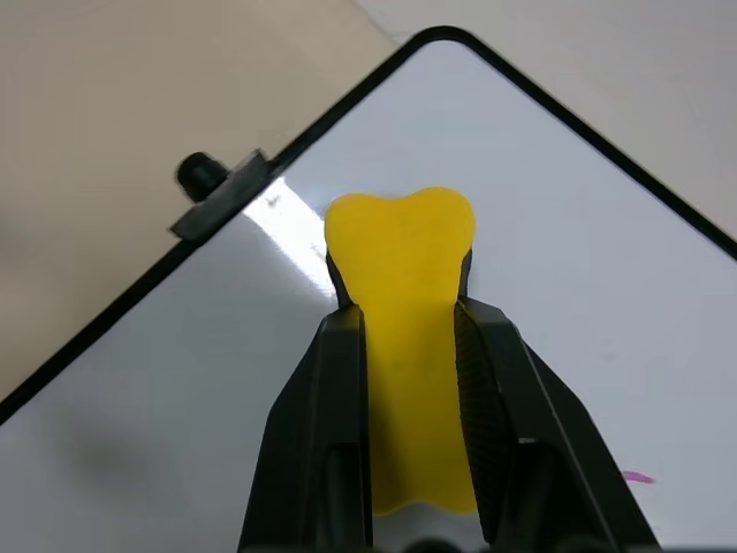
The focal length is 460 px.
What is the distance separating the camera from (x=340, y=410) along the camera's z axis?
66 millimetres

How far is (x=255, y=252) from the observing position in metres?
0.12

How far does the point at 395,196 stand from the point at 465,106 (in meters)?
0.03

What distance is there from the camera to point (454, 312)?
99 mm

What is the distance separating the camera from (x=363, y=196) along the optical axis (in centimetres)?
11.0

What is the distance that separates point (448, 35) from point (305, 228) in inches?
2.83

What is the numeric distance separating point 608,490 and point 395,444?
4.2 centimetres

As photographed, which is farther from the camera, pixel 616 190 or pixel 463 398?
pixel 616 190

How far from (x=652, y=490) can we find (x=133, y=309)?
0.13 meters

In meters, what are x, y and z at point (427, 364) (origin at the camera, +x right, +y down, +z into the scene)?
(0.014, 0.019, 0.095)

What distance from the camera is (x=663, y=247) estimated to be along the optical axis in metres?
0.12

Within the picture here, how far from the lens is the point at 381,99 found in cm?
12.8

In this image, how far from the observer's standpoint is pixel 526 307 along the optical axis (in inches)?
4.58

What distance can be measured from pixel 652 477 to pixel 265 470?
0.10m

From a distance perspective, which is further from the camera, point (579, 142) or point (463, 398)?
point (579, 142)

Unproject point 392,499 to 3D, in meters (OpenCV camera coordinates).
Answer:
(0.006, 0.045, 0.090)

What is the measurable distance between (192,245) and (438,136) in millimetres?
72

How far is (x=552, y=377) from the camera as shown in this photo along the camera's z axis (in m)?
0.07

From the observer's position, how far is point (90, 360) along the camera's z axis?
10.8 cm

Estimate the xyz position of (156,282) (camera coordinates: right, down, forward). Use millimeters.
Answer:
(-52, 2, 114)
